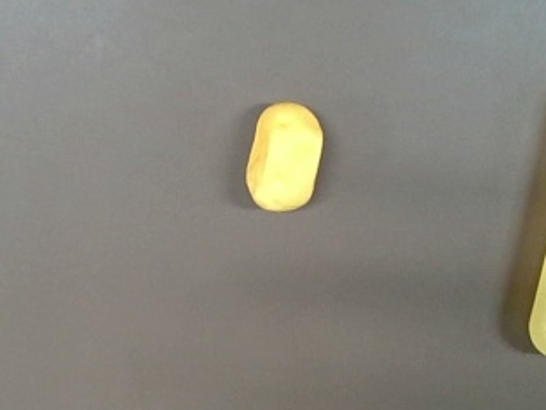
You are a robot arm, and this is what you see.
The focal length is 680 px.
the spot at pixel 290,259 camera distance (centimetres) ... 63.4
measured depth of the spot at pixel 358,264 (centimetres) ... 63.9
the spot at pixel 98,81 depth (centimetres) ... 58.8
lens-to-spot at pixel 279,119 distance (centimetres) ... 56.7
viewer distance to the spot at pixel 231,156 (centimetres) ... 61.2
